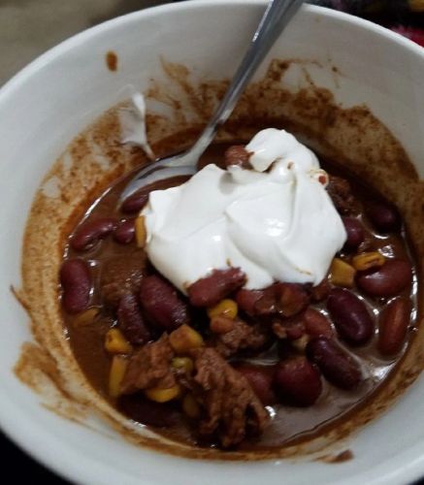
- Is the sour cream dollop located at <248, 219>'s width bigger than 0.02 m?
A. Yes B. No
- A. Yes
- How wide is the kidney bean located at <394, 326>, for grasping purposes (m)?
- 0.008 m
- How long do you think the corn kernel located at <116, 374> is (m)?
- 0.011 m
- How long does the kidney bean located at <394, 326> measure from end to end (m)?
- 0.016 m
- What size is the ground beef located at <225, 400> along its longest edge?
A. 0.102 m B. 0.063 m C. 0.025 m D. 0.039 m
- C. 0.025 m
- Estimate how far from the lens the sour cream dollop located at <248, 219> is.
A. 0.449 m B. 0.160 m C. 0.268 m D. 0.095 m
- C. 0.268 m
